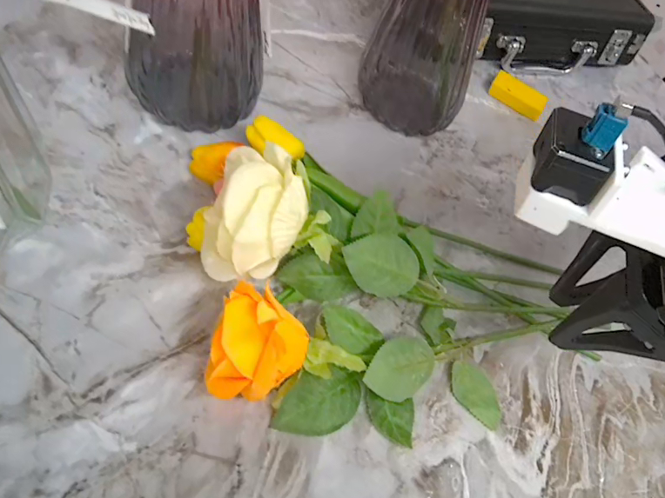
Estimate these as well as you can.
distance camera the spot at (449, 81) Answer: Around 50.7 centimeters
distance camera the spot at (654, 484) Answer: Around 38.4 centimeters
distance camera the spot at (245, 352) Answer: Around 34.1 centimeters
